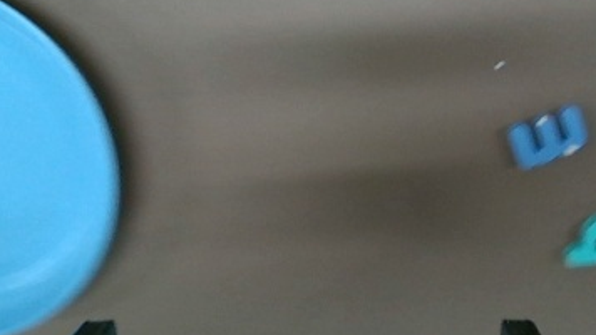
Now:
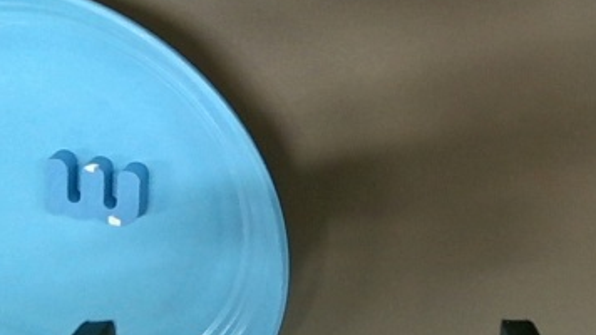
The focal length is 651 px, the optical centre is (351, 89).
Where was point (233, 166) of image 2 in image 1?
[91, 136]
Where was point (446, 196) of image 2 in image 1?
[241, 184]
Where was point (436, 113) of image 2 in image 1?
[241, 123]
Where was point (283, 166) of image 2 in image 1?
[129, 144]
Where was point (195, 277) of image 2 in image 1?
[51, 216]
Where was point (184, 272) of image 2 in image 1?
[44, 211]
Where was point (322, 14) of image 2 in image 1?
[171, 42]
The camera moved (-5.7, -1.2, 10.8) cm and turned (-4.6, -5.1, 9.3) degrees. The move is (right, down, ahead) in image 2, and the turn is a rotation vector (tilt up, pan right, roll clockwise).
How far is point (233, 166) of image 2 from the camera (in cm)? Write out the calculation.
Match in image 1: (91, 136)
Lens distortion: small
Without the rotation = (91, 136) rotated by (4.6, 5.1, -9.3) degrees = (163, 119)
Parallax in x = 163 - 233 = -70 px
Pixels from centre = 163 - 351 = -188 px
Depth = (focal length · move right - pixels from centre · move ahead) / parallax = (651 · (-5.7) - (-188) · 10.8) / (-70) = (-3710.7 - (-2030.4)) / (-70) = -1680.3 / (-70) = 24.0 cm
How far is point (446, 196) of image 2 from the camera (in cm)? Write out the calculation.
Match in image 1: (241, 184)
Lens distortion: small
Without the rotation = (241, 184) rotated by (4.6, 5.1, -9.3) degrees = (313, 142)
Parallax in x = 313 - 446 = -133 px
Pixels from centre = 313 - 351 = -38 px
Depth = (focal length · move right - pixels from centre · move ahead) / parallax = (651 · (-5.7) - (-38) · 10.8) / (-133) = (-3710.7 - (-410.4)) / (-133) = -3300.3 / (-133) = 24.8 cm
